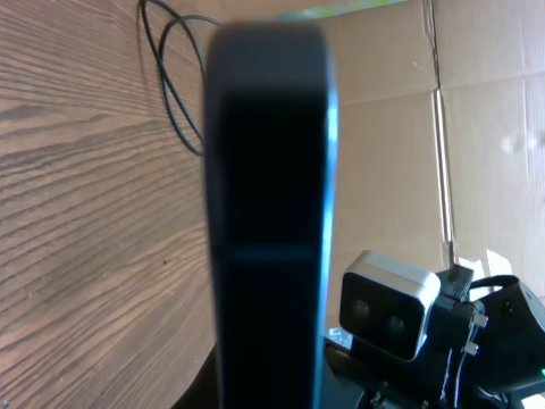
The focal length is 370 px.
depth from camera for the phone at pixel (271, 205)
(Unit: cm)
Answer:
4.5 cm
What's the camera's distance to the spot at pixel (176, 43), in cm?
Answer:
46.2 cm
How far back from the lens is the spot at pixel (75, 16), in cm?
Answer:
27.4 cm
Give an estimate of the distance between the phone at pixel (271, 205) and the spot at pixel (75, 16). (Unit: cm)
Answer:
30.6 cm
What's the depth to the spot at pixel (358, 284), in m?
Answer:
0.189 m
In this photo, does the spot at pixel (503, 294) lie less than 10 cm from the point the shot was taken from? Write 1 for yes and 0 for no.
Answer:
0
